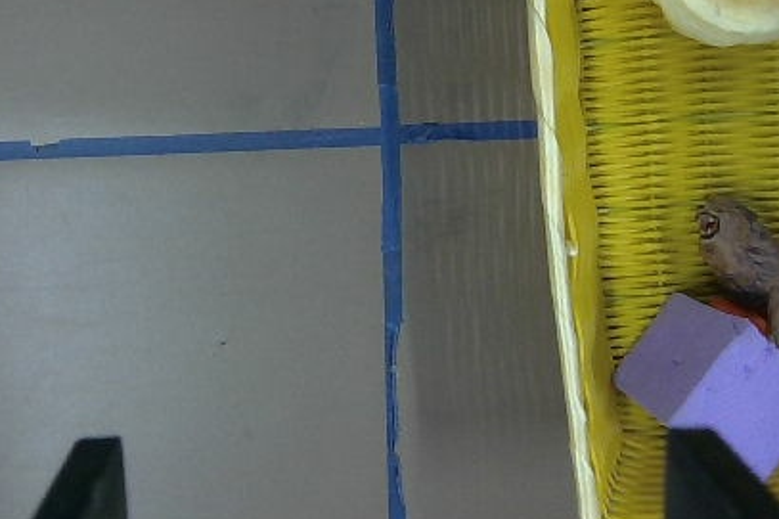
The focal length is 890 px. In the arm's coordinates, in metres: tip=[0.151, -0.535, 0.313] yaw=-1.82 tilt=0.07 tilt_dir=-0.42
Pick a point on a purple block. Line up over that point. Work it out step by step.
Purple block: pixel (699, 368)
Spot straight below the gripper: (345, 224)
Error right in the image ≈ 0.159 m
Error up in the image ≈ -0.062 m
Image right, in the arm's axes = (cos(yaw), sin(yaw)) = (cos(-1.82), sin(-1.82)) = (-0.247, -0.969)
Image up, in the arm's axes = (-sin(yaw), cos(yaw)) = (0.969, -0.247)
Move = error right × image right + error up × image up = 0.159 × (-0.247, -0.969) + (-0.062) × (0.969, -0.247) = (-0.099, -0.139) m
Target = tip + move = (0.151, -0.535) + (-0.099, -0.139) = (0.052, -0.674) m
Length of the move = √((-0.099)² + (-0.139)²) = 0.171 m
Already lined up (within 0.02 m)? 0.171 ≥ 0.02, so no
